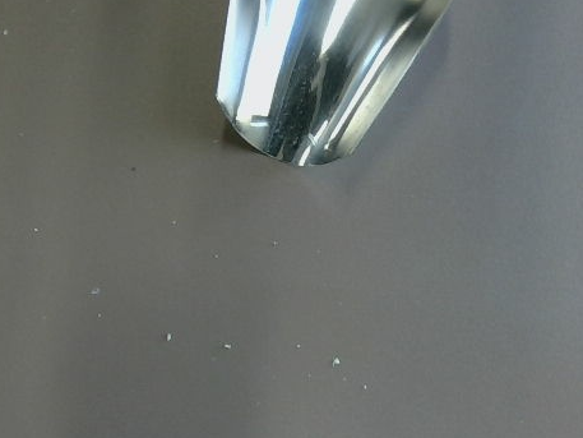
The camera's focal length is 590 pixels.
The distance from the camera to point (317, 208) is 28.2 cm.
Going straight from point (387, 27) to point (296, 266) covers 11.5 cm.
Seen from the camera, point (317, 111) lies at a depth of 26.6 cm.
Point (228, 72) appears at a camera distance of 26.3 cm.
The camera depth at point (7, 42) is 29.3 cm.
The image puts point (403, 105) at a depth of 28.2 cm.
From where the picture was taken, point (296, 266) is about 28.1 cm away.
